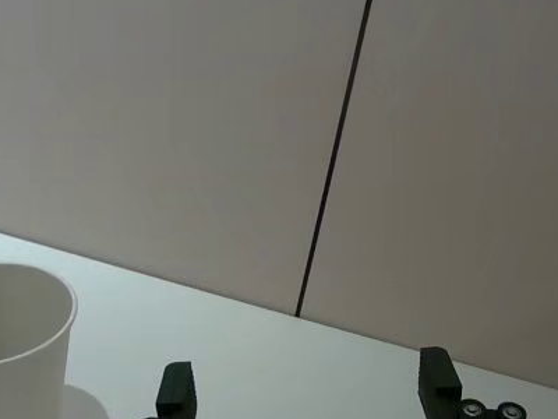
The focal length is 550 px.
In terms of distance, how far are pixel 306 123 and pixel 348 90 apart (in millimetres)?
43

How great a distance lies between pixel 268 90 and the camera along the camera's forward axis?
43.5 cm

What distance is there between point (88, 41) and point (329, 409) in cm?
35.7

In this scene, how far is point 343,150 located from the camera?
44.1cm

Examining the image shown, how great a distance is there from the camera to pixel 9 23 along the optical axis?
1.521ft

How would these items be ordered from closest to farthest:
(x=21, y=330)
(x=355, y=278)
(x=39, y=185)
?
(x=21, y=330), (x=355, y=278), (x=39, y=185)

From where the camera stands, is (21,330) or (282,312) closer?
(21,330)

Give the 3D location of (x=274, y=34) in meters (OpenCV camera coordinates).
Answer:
(-0.003, -0.132, 0.415)

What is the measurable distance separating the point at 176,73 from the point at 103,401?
258 mm

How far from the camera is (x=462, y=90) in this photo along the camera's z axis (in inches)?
15.67

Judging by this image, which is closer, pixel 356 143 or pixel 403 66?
pixel 403 66

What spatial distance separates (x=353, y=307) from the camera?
50.5 cm

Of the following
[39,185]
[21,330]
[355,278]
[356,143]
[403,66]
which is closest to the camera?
[21,330]

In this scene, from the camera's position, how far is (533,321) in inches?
18.34

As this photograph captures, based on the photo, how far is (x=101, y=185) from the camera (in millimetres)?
513

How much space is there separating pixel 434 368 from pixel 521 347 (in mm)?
366

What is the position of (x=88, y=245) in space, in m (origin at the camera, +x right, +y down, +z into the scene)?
(-0.188, 0.035, 0.546)

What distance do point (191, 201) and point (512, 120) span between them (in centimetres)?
27.5

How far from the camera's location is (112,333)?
465 mm

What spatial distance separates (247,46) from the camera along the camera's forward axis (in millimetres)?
424

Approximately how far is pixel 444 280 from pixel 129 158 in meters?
0.30

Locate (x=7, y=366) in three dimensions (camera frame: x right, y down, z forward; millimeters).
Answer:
(-132, 77, 270)

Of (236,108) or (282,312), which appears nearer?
(236,108)
